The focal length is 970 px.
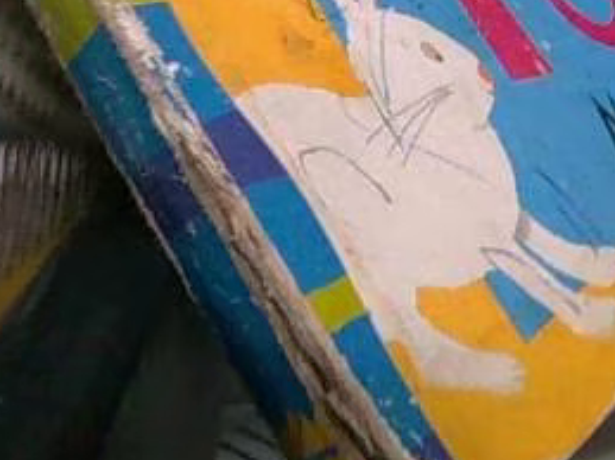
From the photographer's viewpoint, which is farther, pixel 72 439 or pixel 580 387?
pixel 580 387

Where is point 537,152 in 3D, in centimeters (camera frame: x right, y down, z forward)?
(2.6, -0.9, 10.6)

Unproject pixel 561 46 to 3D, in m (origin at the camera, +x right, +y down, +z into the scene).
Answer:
(0.032, -0.023, 0.117)

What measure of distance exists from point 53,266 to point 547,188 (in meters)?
0.05

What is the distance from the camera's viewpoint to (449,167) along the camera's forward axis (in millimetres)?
95

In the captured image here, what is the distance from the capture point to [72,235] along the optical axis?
77 mm

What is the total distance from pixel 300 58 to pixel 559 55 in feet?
0.14

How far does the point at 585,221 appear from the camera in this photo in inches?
4.18

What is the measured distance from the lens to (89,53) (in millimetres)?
78

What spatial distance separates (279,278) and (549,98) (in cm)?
5.2

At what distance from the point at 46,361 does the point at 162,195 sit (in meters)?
0.01

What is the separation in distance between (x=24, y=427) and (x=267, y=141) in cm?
2.8

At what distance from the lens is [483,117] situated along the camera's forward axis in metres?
0.10

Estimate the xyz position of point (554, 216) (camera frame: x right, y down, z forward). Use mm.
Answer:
(27, -1, 103)

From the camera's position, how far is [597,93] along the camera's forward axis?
118 millimetres

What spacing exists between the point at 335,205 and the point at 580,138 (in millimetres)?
44

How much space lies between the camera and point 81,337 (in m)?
0.07

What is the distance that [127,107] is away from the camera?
0.08 metres

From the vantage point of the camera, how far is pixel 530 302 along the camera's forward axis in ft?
0.30
